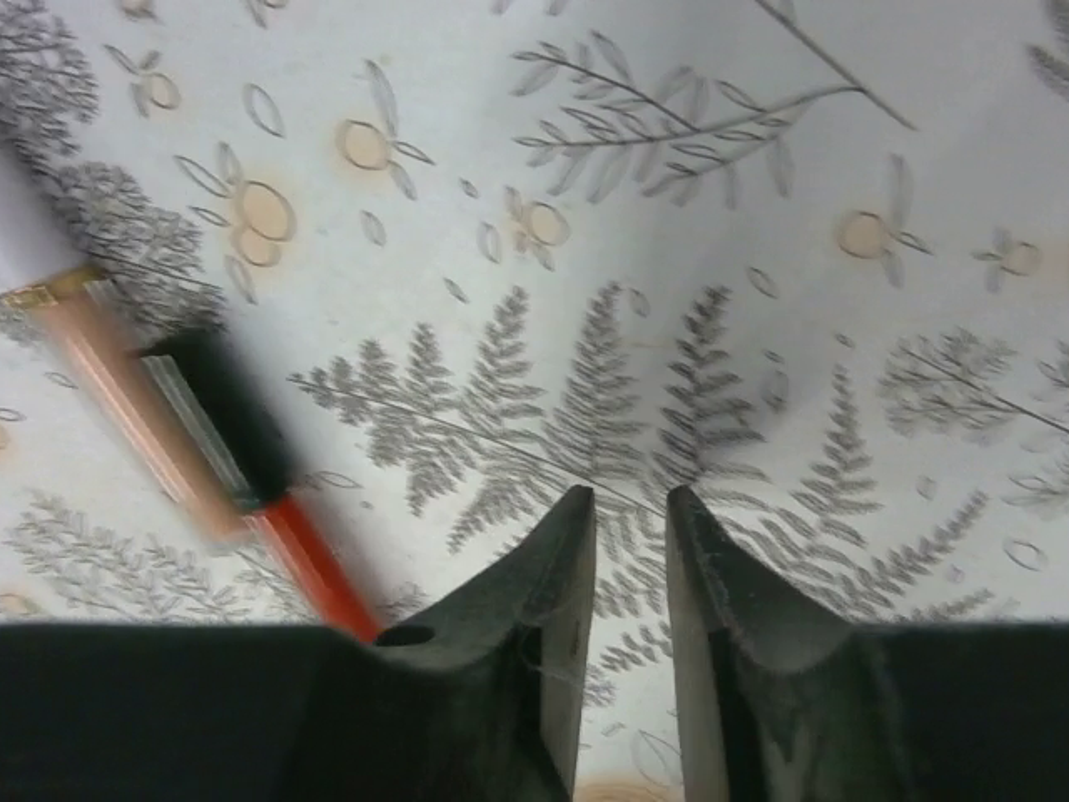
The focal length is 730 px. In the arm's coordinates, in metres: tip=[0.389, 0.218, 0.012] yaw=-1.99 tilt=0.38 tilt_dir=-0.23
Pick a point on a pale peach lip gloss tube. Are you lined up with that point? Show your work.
Pale peach lip gloss tube: at (44, 274)
Where the gripper would land: (632, 478)
Offset right in the picture ≈ -0.117 m
Offset up in the picture ≈ 0.044 m
Picture right, in the arm's axes = (cos(yaw), sin(yaw)) = (cos(-1.99), sin(-1.99)) = (-0.407, -0.913)
Picture up, in the arm's axes = (-sin(yaw), cos(yaw)) = (0.913, -0.407)
Move = offset right × picture right + offset up × picture up = -0.117 × (-0.407, -0.913) + 0.044 × (0.913, -0.407) = (0.088, 0.089) m
Target = tip + move = (0.389, 0.218) + (0.088, 0.089) = (0.477, 0.307) m
Distance to move = √(0.088² + 0.089²) = 0.125 m
Lined up (within 0.02 m)? 0.125 ≥ 0.02, so no
